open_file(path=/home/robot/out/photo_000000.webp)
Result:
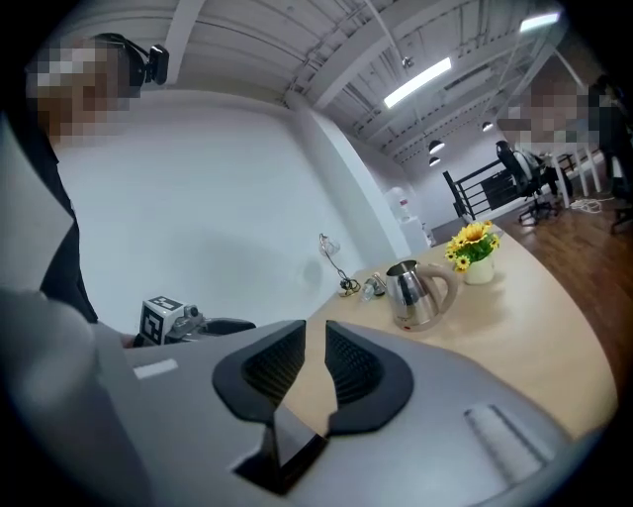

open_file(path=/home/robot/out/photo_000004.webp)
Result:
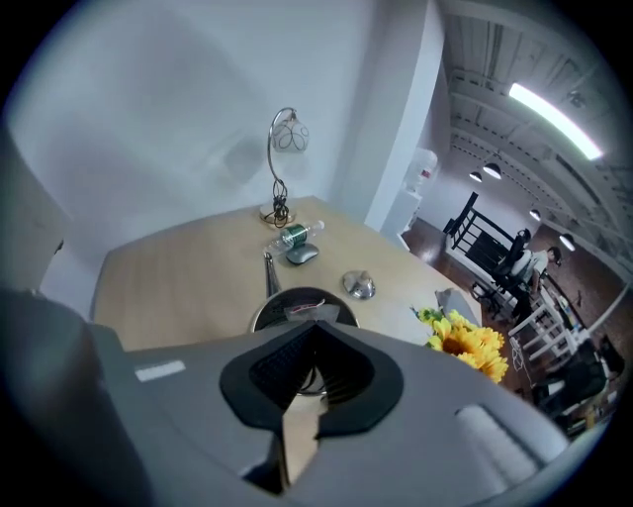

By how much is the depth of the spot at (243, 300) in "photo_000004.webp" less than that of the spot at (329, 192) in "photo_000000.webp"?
1.078 meters.
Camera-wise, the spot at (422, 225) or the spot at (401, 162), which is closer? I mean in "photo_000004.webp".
The spot at (401, 162).
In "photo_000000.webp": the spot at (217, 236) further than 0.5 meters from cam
Yes.
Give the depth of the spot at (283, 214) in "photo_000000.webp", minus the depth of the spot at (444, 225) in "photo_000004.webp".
-2.899 meters.
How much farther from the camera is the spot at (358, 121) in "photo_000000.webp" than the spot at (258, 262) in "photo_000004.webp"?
2.002 meters.
